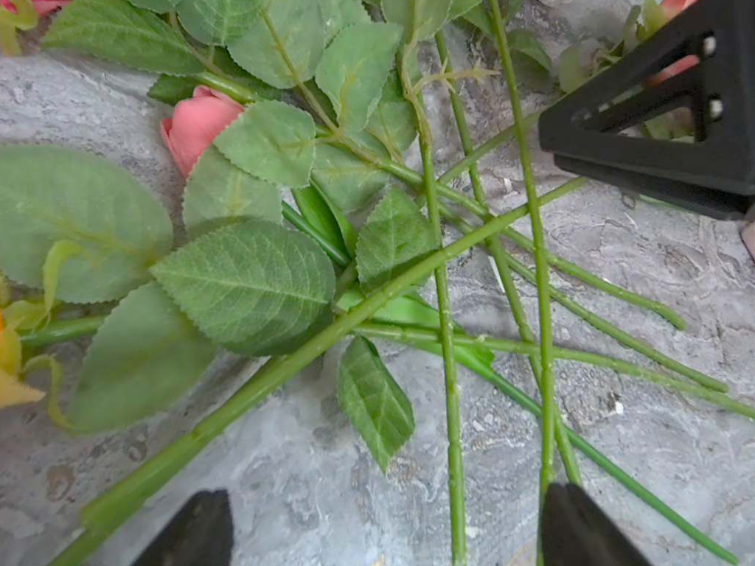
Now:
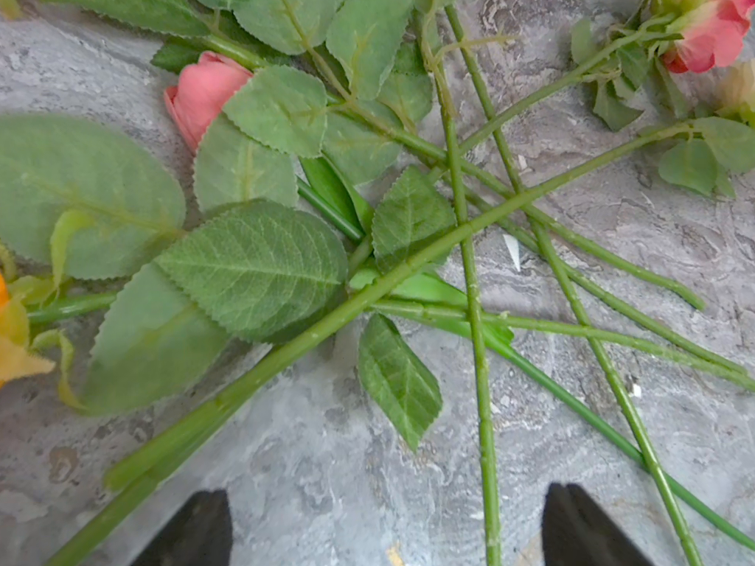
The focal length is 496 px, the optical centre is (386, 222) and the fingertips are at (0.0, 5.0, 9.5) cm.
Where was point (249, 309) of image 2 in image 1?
[236, 323]
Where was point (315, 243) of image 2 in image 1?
[305, 262]
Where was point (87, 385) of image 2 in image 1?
[76, 405]
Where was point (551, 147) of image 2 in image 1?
[537, 170]
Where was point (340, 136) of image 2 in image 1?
[328, 164]
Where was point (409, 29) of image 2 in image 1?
[394, 61]
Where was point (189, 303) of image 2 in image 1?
[178, 316]
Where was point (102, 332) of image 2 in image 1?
[89, 353]
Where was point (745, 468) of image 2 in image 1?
[726, 484]
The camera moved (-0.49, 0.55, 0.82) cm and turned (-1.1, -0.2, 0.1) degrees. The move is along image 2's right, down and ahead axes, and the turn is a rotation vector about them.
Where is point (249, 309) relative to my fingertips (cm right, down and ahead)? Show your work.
Same point in image 1: (236, 323)
Lens distortion: small, but non-square pixels can throw off triangulation
Estimated depth ≈ 14.2 cm
Right of the camera ≈ -3.9 cm
Down from the camera ≈ 2.3 cm
From the fingertips = (right, down, depth) − fingertips = (-3.9, 2.3, 14.2) − (0.0, 5.0, 9.5) = (-3.9, -2.7, 4.7) cm
Would the fingertips close on that exact spot? no
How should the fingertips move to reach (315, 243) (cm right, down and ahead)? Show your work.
Same point in image 1: (305, 262)
Lens distortion: small, but non-square pixels can throw off triangulation
Estimated depth ≈ 15.8 cm
Right of the camera = (x − centre x) × depth ÷ focal length = (315 − 386) × 15.8 ÷ 496 = -2.3 cm
Down from the camera = (y − centre y) × depth ÷ focal length = (243 − 222) × 15.8 ÷ 496 = 0.7 cm
From the fingertips = (right, down, depth) − fingertips = (-2.3, 0.7, 15.8) − (0.0, 5.0, 9.5) = (-2.3, -4.3, 6.3) cm
Would the fingertips close on that exact spot? no
